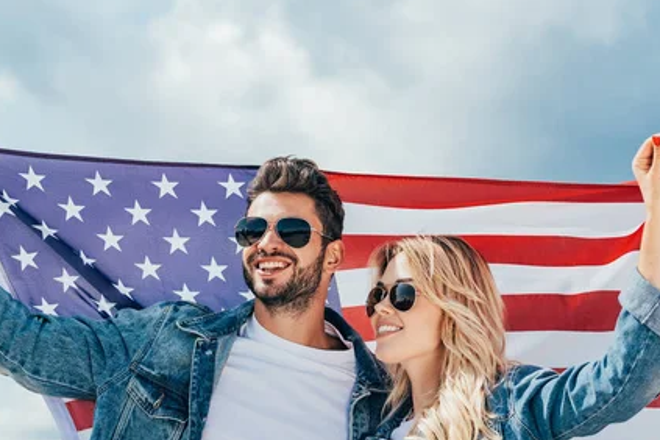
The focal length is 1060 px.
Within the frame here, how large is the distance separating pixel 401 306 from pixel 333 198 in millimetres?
1346

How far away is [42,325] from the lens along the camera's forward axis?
649cm

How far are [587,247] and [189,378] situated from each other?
3.77m

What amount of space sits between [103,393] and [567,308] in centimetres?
394

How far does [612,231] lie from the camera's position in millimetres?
8687

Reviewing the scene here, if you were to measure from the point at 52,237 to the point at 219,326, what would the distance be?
6.77 feet

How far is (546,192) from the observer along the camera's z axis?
29.1 feet

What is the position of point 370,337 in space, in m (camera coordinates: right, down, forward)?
(0.33, 0.96, 8.57)

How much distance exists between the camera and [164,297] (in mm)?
8134

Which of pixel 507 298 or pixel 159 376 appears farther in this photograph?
pixel 507 298

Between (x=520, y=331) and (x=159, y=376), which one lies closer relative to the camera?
(x=159, y=376)

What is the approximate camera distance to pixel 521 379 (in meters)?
5.85

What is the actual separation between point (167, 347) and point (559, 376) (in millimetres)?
2455

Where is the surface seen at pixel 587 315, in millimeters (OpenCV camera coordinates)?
(2061, 770, 8548)

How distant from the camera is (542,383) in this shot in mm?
5712

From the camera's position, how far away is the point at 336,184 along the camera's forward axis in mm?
8843

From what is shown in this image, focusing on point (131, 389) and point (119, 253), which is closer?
point (131, 389)

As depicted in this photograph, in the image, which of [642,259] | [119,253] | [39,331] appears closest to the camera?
[642,259]

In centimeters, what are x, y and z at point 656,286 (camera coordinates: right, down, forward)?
(161, 33, 529)

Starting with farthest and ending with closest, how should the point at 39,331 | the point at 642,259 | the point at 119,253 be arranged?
1. the point at 119,253
2. the point at 39,331
3. the point at 642,259

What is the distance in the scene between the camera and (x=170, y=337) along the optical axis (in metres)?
6.69

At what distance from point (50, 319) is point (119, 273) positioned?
156 centimetres

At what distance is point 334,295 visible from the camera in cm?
881
